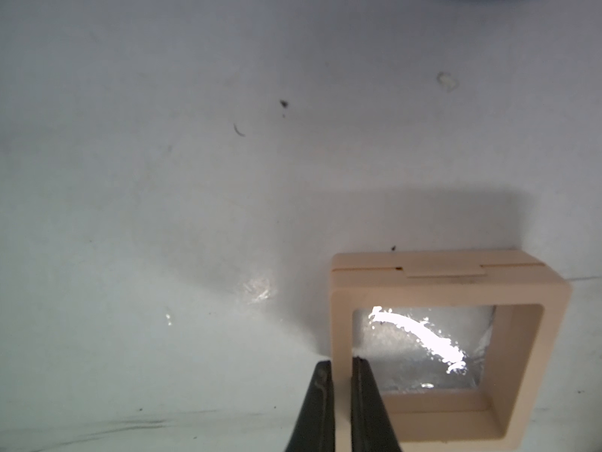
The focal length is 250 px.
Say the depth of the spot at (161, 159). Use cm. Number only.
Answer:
7.8
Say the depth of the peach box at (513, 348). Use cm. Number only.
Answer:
7.9
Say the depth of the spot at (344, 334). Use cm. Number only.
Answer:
7.6
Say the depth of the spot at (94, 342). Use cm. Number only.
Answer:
10.6
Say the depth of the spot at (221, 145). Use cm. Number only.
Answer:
7.5
